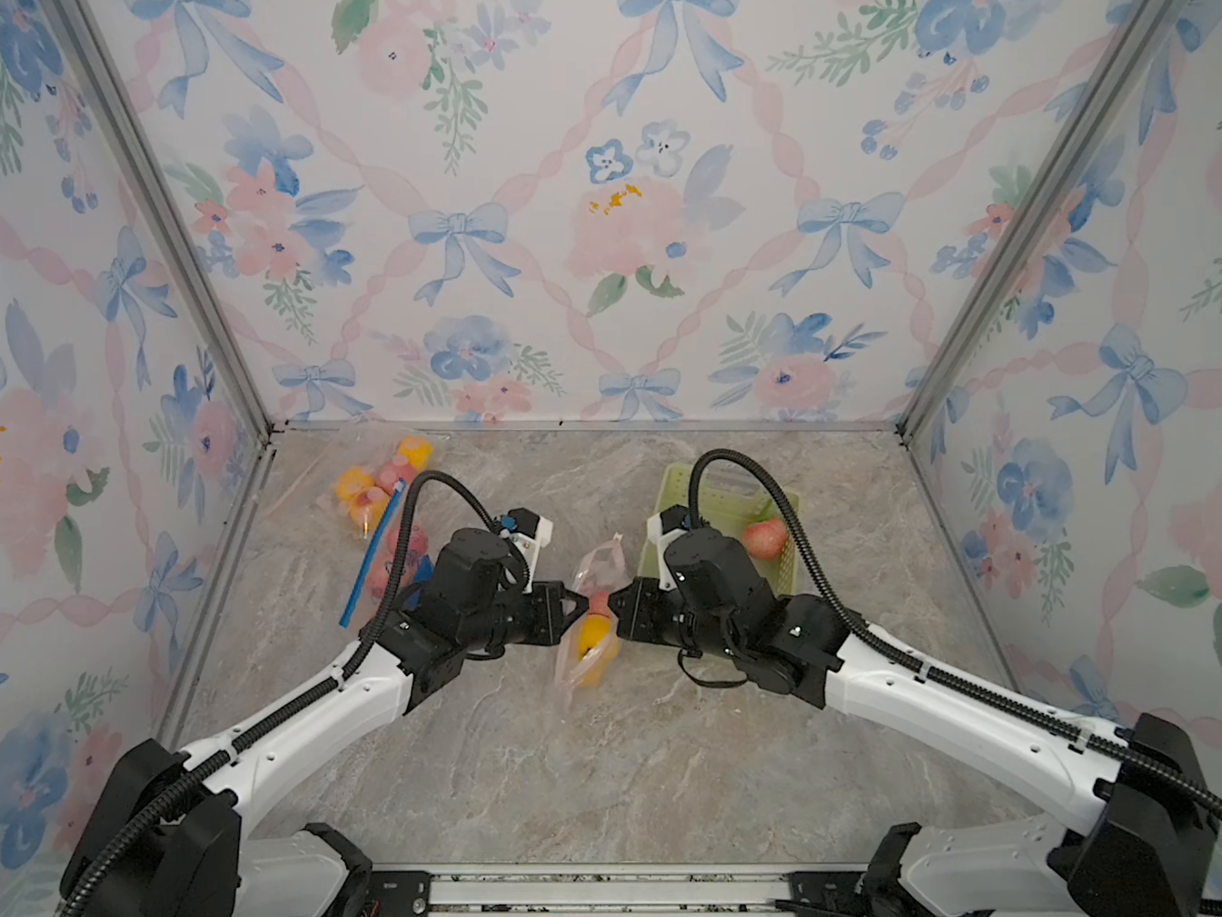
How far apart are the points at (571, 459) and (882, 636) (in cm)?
70.6
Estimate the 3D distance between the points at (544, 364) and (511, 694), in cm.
55.4
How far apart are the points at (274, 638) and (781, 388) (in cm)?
92.7
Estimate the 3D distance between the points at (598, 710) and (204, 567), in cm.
66.4
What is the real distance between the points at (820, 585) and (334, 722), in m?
0.394
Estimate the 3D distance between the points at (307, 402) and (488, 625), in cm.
72.5
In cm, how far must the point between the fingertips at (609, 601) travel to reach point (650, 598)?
10.3
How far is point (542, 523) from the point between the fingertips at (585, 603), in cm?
11.9
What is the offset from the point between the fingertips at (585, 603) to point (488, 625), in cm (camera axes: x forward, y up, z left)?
-12.2, -0.3, 10.4
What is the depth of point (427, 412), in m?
1.238
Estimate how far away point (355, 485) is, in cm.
106.4
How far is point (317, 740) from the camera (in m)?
0.494
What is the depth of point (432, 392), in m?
1.208
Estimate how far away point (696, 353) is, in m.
1.147
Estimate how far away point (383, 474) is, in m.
1.078
